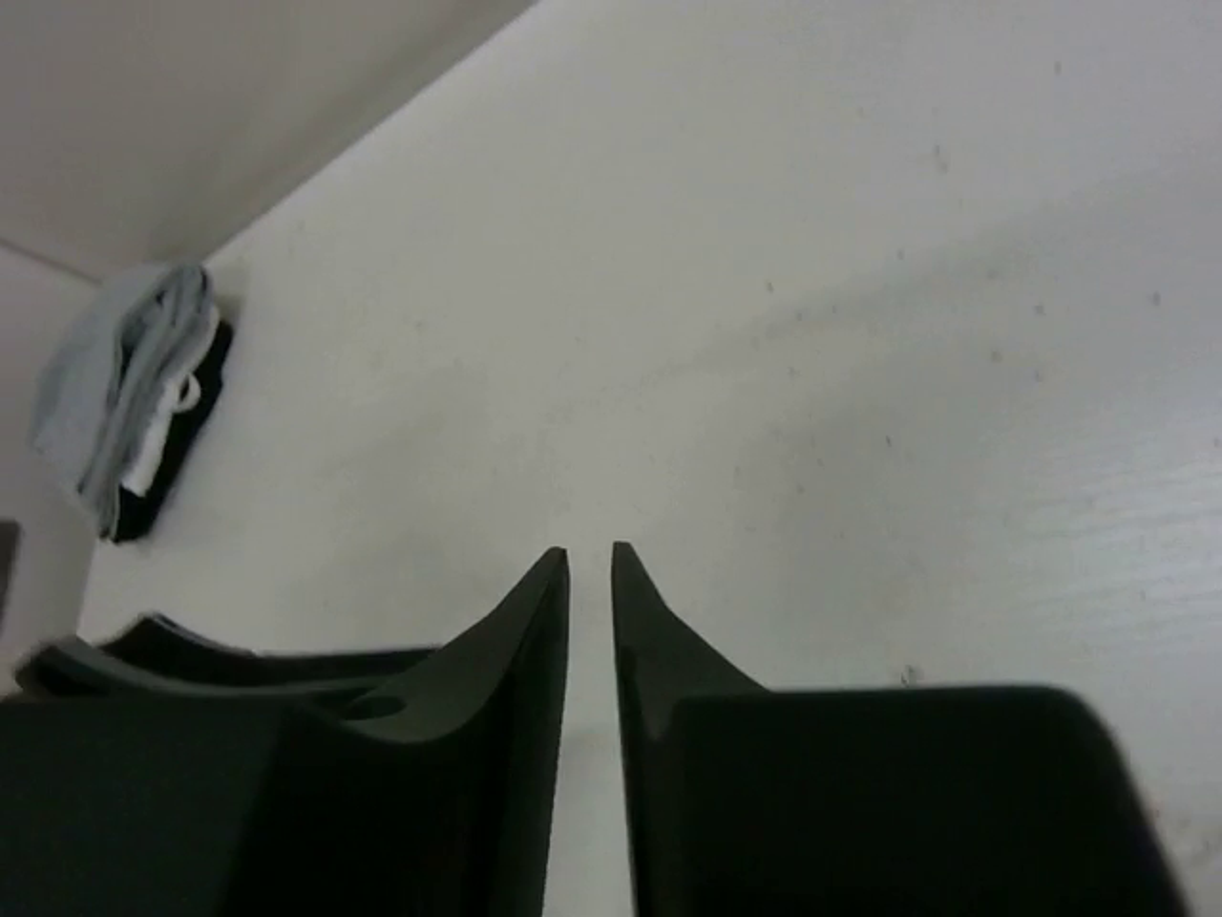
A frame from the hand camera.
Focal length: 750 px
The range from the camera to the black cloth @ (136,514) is 596 millimetres.
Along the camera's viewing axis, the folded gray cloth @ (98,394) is 577 millimetres out.
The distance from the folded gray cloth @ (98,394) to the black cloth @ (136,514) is 98 millimetres.
